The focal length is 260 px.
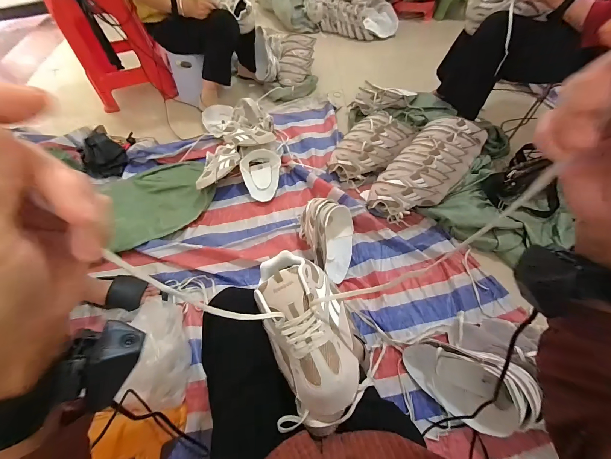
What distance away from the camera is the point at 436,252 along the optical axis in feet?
2.886

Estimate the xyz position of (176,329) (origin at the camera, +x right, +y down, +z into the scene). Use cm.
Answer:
(-37.6, 29.1, 77.2)

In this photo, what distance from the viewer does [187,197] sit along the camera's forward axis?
1050 millimetres

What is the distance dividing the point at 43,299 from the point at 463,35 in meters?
1.372

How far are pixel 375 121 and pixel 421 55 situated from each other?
0.686 metres

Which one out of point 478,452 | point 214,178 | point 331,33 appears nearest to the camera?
point 478,452

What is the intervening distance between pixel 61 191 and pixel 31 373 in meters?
0.116

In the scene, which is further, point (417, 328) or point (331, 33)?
point (331, 33)

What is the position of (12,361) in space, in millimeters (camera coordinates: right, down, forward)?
(-153, 69, 138)

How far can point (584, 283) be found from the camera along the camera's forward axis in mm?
203

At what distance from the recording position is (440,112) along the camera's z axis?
3.499ft

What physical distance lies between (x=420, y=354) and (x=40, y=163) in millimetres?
830

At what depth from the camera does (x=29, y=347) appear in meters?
0.140

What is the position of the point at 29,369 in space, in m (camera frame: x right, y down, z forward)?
(-0.157, 0.080, 0.151)

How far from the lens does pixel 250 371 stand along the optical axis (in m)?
0.464

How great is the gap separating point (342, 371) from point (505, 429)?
47.6 cm

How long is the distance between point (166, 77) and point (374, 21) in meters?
1.300

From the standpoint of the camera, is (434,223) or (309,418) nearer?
(309,418)

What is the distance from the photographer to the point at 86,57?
4.027ft

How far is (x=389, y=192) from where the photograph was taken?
898mm

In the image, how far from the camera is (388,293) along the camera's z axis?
0.838 meters

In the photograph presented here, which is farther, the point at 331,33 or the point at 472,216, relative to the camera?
the point at 331,33

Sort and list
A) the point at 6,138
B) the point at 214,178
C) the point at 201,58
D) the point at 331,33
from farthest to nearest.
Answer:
the point at 331,33 → the point at 201,58 → the point at 214,178 → the point at 6,138
